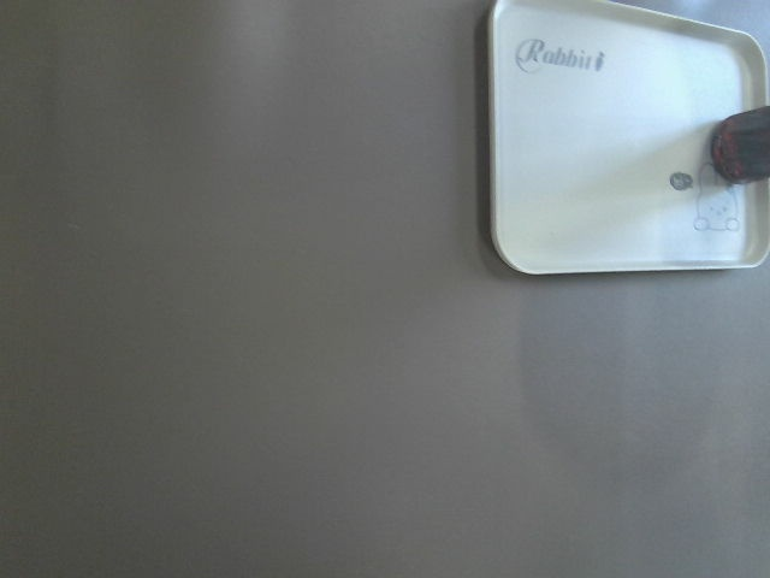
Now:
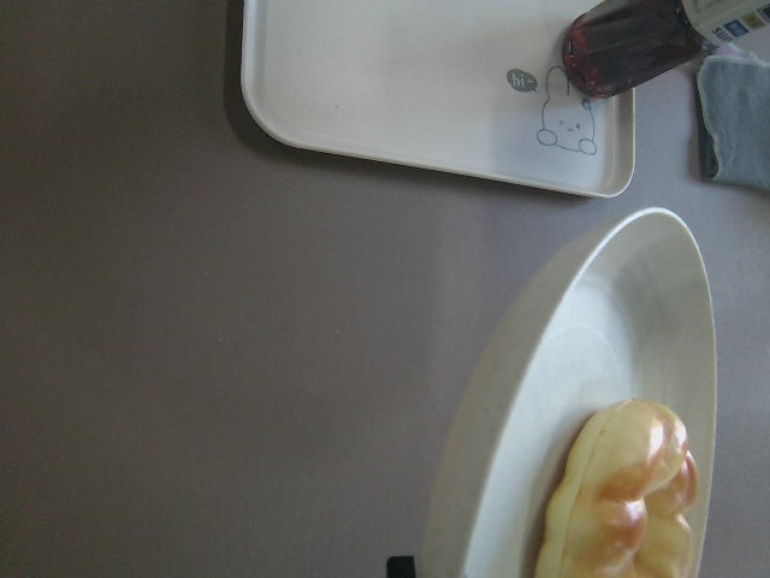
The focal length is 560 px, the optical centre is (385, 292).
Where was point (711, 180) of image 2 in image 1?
out of view
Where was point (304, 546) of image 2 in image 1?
[617, 548]
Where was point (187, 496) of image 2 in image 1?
[553, 522]
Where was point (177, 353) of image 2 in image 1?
[540, 431]
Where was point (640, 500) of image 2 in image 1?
out of view
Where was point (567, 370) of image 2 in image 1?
out of view
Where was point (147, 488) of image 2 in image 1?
[533, 519]
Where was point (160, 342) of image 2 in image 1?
[531, 426]
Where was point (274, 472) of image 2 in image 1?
[597, 501]
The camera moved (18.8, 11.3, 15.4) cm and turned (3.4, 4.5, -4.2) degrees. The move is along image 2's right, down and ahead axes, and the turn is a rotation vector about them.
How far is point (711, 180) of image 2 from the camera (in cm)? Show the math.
Match in image 1: out of view, so can't triangulate
Estimated depth: about 49.6 cm
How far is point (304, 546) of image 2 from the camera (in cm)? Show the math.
Match in image 1: (617, 548)
Lens distortion: small
Without the rotation = (617, 548) rotated by (-3.4, -4.5, 4.2) degrees = (553, 596)
Shift in x = 553 - 304 = 249 px
Pixels from centre = 553 - 385 = 168 px
Depth = (focal length * move right - pixels from centre * move ahead) / shift = (560 * 18.8 - 168 * 15.4) / 249 = (10528 - 2587.2) / 249 = 7940.8 / 249 = 31.9 cm
